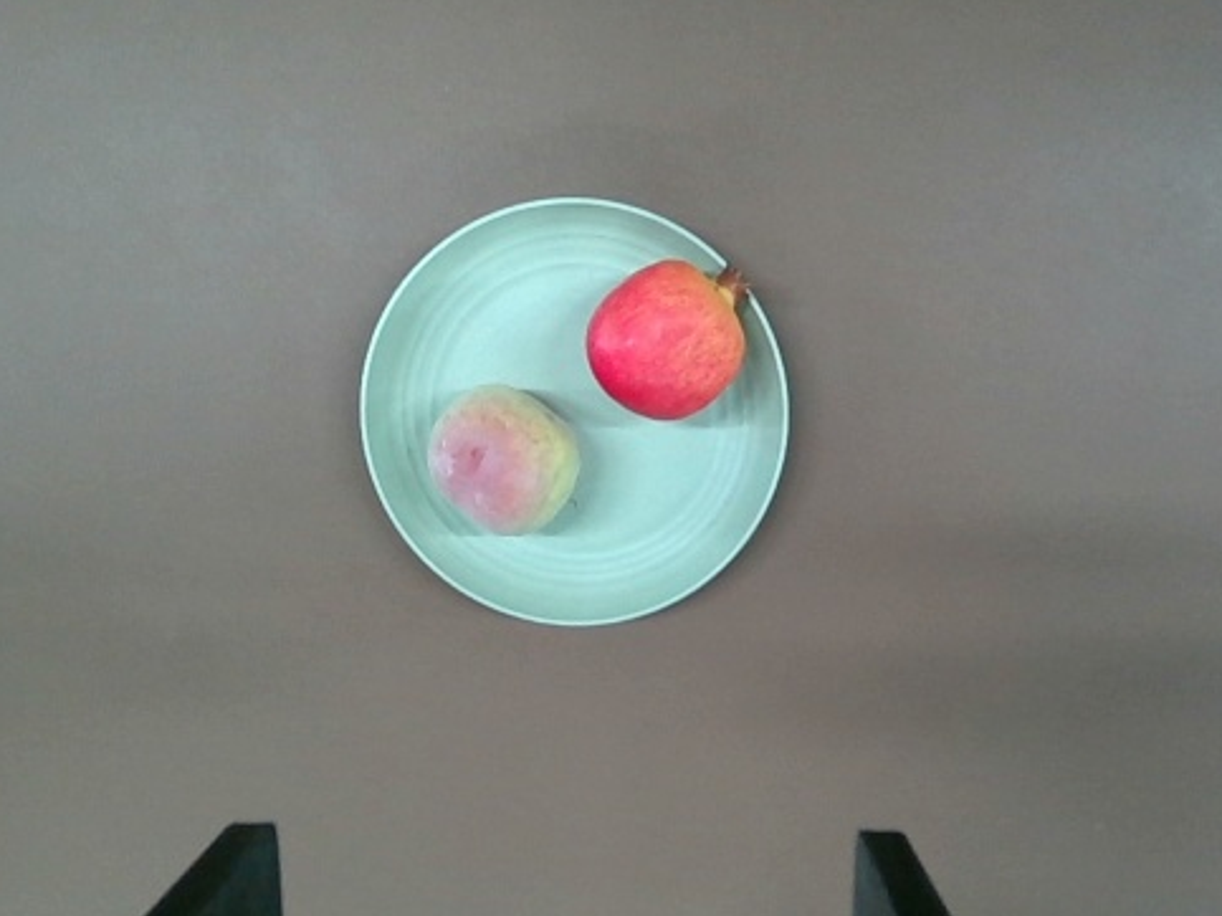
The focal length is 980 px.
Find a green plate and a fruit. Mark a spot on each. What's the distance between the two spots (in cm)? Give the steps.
Green plate: at (671, 497), depth: about 54.1 cm
Fruit: at (666, 345), depth: about 45.8 cm
Offset across the image: about 7.1 cm
Depth offset = 54.1 - 45.8 = 8.3 cm
Distance = sqrt(offset across the image^2 + depth offset^2) = sqrt(7.1^2 + 8.3^2) = 10.9 cm
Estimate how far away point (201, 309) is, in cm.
53.8
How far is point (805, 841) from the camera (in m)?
0.576
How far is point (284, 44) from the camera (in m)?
0.512
